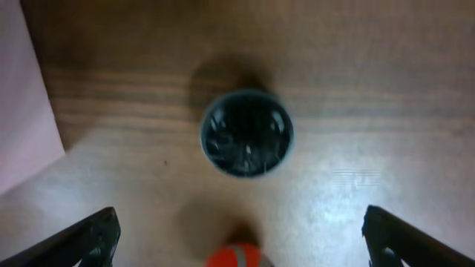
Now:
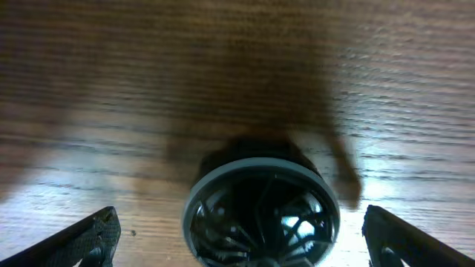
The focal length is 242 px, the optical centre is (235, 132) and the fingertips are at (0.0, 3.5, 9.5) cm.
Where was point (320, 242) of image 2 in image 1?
[283, 140]
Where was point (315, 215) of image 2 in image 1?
[277, 124]
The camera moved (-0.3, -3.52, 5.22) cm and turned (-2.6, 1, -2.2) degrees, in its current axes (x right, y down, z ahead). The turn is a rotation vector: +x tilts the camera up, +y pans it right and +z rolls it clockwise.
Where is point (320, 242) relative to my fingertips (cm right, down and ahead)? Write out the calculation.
In image 1: (283, 140)
Lens distortion: small
Corrected for the turn = (283, 140) rotated by (2.6, -1, 2.2) degrees = (278, 131)
Parallax in y = 131 − 242 = -111 px
Pixels from centre = 131 − 132 = -1 px
Depth = (focal length × move down − pixels from centre × move ahead) ÷ parallax = (242 × (-3.52) − (-1) × 5.22) ÷ (-111) = (-851.84 − (-5.22)) ÷ (-111) = -846.62 ÷ (-111) = 7.6 cm
Right of the camera = (x − centre x) × depth ÷ focal length = (320 − 235) × 7.6 ÷ 242 = 2.7 cm
Down from the camera = (y − centre y) × depth ÷ focal length = (242 − 132) × 7.6 ÷ 242 = 3.5 cm
From the fingertips = (right, down, depth) − fingertips = (2.7, 3.5, 7.6) − (0.0, 3.5, 9.5) = (2.7, 0.0, -1.9) cm
Between the fingers? maybe
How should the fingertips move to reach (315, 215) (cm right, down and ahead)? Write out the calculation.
In image 1: (277, 124)
Lens distortion: small
Corrected for the turn = (277, 124) rotated by (2.6, -1, 2.2) degrees = (273, 115)
Parallax in y = 115 − 215 = -100 px
Pixels from centre = 115 − 132 = -17 px
Depth = (focal length × move down − pixels from centre × move ahead) ÷ parallax = (242 × (-3.52) − (-17) × 5.22) ÷ (-100) = (-851.84 − (-88.74)) ÷ (-100) = -763.1 ÷ (-100) = 7.6 cm
Right of the camera = (x − centre x) × depth ÷ focal length = (315 − 235) × 7.6 ÷ 242 = 2.5 cm
Down from the camera = (y − centre y) × depth ÷ focal length = (215 − 132) × 7.6 ÷ 242 = 2.6 cm
From the fingertips = (right, down, depth) − fingertips = (2.5, 2.6, 7.6) − (0.0, 3.5, 9.5) = (2.5, -0.9, -1.9) cm
Between the fingers? maybe
